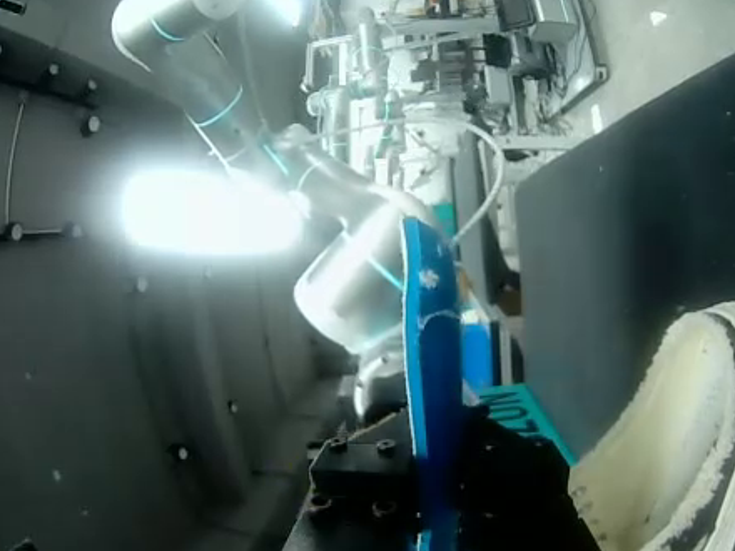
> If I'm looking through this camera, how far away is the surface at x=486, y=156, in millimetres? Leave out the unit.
1133
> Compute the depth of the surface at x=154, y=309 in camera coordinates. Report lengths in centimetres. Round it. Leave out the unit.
260
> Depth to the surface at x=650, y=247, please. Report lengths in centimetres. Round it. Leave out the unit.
20
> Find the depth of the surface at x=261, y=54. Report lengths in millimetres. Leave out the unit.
4081
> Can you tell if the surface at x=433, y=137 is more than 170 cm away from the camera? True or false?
true
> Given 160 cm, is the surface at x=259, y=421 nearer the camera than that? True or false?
false
